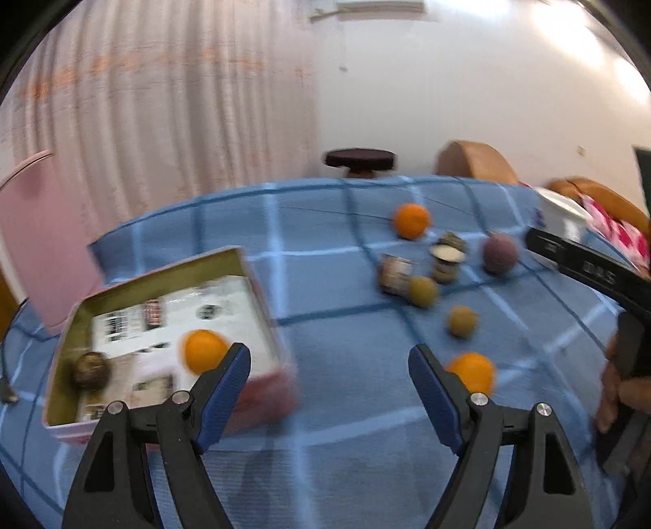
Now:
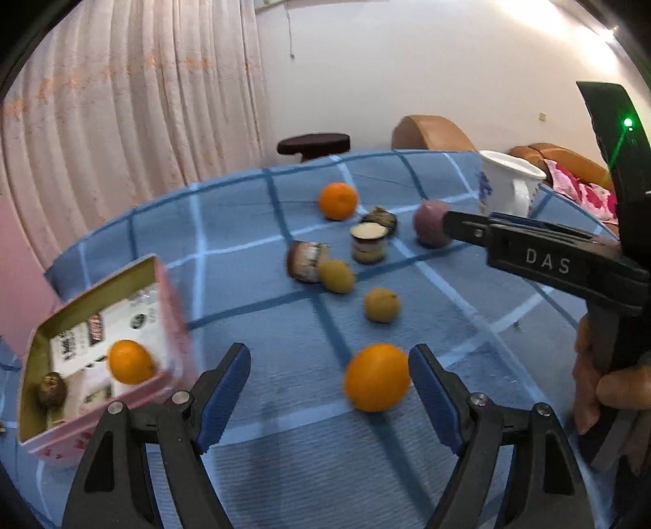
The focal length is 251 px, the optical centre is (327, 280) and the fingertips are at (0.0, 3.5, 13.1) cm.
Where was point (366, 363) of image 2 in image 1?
[460, 370]
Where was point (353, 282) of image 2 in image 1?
[434, 299]
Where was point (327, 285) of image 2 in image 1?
[413, 299]
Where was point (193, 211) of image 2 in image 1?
[267, 209]
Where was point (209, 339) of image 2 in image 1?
[297, 339]
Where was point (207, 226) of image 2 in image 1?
[283, 227]
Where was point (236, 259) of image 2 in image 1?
[314, 263]
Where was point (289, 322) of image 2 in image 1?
[377, 330]
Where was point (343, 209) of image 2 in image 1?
[416, 229]
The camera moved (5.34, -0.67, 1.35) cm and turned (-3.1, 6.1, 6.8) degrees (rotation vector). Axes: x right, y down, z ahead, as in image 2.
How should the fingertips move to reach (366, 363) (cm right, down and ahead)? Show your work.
In image 1: (460, 370)
Lens distortion: too large to triangulate
Depth ≈ 12.4 cm
Right of the camera ≈ 2.0 cm
Down from the camera ≈ 4.3 cm
From the fingertips = (right, down, depth) − fingertips = (2.0, 4.3, 12.4) − (0.0, 3.5, 13.1) = (2.0, 0.8, -0.7) cm
Would the fingertips close on that exact spot? maybe
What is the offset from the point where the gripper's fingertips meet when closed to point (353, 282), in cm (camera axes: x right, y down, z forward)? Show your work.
In image 1: (434, 299)
Lens distortion: too large to triangulate
Depth ≈ 20.5 cm
Right of the camera = (x − centre x) × depth ÷ focal length = (353 − 327) × 20.5 ÷ 251 = 2.1 cm
Down from the camera = (y − centre y) × depth ÷ focal length = (282 − 280) × 20.5 ÷ 251 = 0.2 cm
From the fingertips = (right, down, depth) − fingertips = (2.1, 0.2, 20.5) − (0.0, 3.5, 13.1) = (2.1, -3.3, 7.4) cm
Would the fingertips close on that exact spot? no
